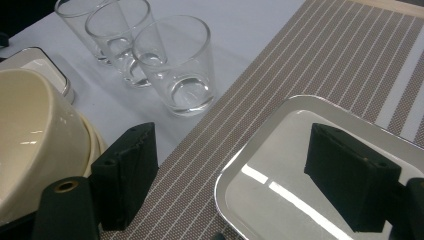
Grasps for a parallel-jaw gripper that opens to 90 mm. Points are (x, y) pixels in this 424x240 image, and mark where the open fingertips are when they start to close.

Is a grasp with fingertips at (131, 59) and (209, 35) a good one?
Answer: No

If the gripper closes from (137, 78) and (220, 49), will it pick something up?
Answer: Yes

